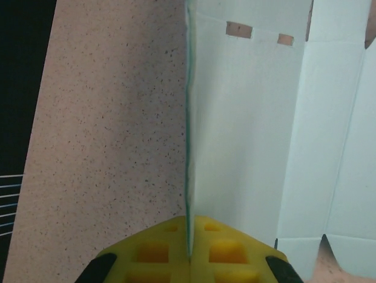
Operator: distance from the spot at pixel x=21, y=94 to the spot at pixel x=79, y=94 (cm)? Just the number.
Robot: 11.5
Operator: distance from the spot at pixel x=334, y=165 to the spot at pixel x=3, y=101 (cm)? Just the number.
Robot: 46.8
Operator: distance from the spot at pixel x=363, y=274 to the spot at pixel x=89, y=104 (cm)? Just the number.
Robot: 38.5
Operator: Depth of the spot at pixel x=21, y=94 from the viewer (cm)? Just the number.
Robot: 39.9
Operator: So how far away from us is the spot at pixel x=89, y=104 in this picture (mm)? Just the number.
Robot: 364
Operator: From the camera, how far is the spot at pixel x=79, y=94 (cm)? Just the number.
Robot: 37.5
